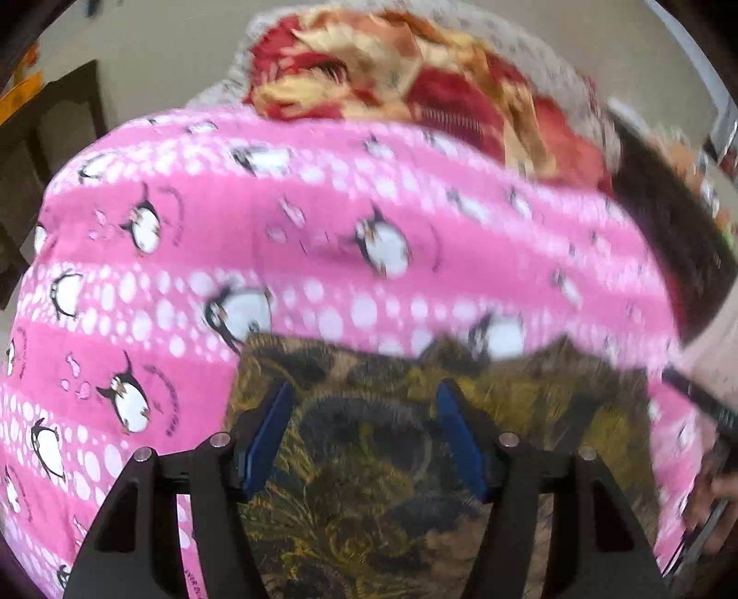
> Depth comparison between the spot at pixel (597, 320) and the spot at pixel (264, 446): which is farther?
When the spot at pixel (597, 320) and the spot at pixel (264, 446) are compared by camera distance, the farther is the spot at pixel (597, 320).
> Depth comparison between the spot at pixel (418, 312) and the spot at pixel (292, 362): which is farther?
When the spot at pixel (418, 312) and the spot at pixel (292, 362) are compared by camera distance, the farther is the spot at pixel (418, 312).
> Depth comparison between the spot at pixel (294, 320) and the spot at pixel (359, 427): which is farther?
When the spot at pixel (294, 320) and the spot at pixel (359, 427) are compared by camera distance, the farther is the spot at pixel (294, 320).
